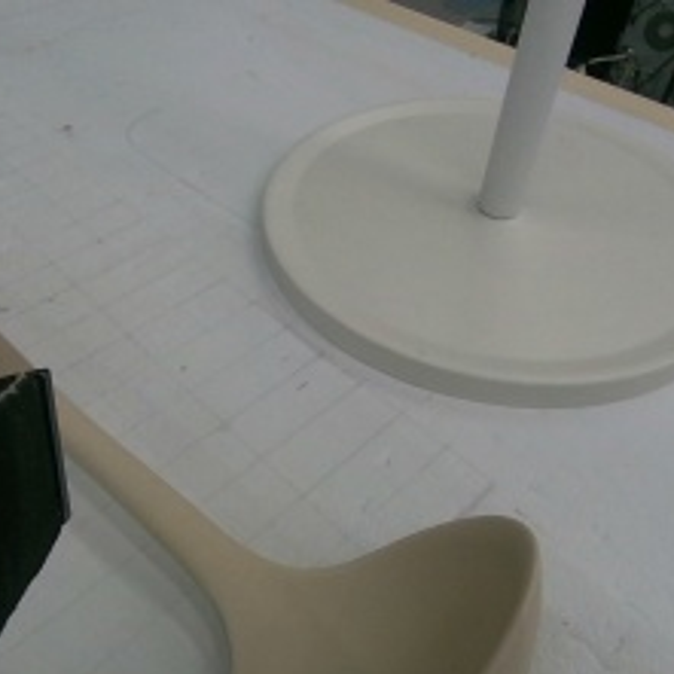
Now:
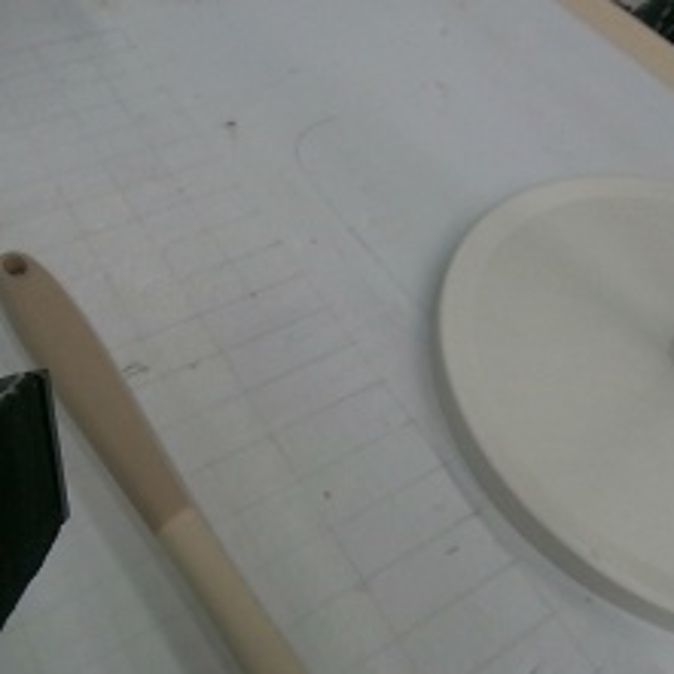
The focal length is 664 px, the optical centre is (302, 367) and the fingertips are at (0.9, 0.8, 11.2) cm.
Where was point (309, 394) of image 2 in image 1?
[158, 300]
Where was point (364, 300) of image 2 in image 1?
[200, 227]
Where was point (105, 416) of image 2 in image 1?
out of view
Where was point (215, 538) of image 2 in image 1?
[86, 418]
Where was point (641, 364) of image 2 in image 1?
[446, 220]
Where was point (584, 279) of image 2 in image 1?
[386, 173]
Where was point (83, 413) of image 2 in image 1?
out of view
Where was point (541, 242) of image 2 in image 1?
[346, 155]
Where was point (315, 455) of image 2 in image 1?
[169, 342]
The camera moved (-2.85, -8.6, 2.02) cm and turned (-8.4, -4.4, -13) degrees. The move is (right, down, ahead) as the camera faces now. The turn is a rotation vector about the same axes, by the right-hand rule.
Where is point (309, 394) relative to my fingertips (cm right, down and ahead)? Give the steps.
In image 1: (158, 300)
Lens distortion: small
Corrected for the turn = (158, 300) rotated by (8.4, 4.4, 13) degrees = (237, 176)
Shift in y = 176 - 394 = -218 px
Pixels from centre = 176 - 367 = -191 px
Depth = (focal length · move down - pixels from centre · move ahead) / shift = (664 · (-8.6) - (-191) · 2.02) / (-218) = (-5710.4 - (-385.82)) / (-218) = -5324.58 / (-218) = 24.4 cm
Right of the camera = (x - centre x) · depth / focal length = (309 - 302) · 24.4 / 664 = 0.3 cm
Down from the camera = (y - centre y) · depth / focal length = (394 - 367) · 24.4 / 664 = 1.0 cm
Offset = (right, down, depth) - fingertips = (0.3, 1.0, 24.4) - (0.9, 0.8, 11.2) = (-0.6, 0.2, 13.2) cm
Is that point where the fingertips would close? no
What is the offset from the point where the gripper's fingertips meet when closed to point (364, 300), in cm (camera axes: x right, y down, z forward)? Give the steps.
In image 1: (200, 227)
Lens distortion: small
Corrected for the turn = (200, 227) rotated by (8.4, 4.4, 13) degrees = (294, 109)
Shift in y = 109 - 300 = -191 px
Pixels from centre = 109 - 367 = -258 px
Depth = (focal length · move down - pixels from centre · move ahead) / shift = (664 · (-8.6) - (-258) · 2.02) / (-191) = (-5710.4 - (-521.16)) / (-191) = -5189.24 / (-191) = 27.2 cm
Right of the camera = (x - centre x) · depth / focal length = (364 - 302) · 27.2 / 664 = 2.5 cm
Down from the camera = (y - centre y) · depth / focal length = (300 - 367) · 27.2 / 664 = -2.7 cm
Offset = (right, down, depth) - fingertips = (2.5, -2.7, 27.2) - (0.9, 0.8, 11.2) = (1.6, -3.5, 16.0) cm
Is that point where the fingertips would close? no
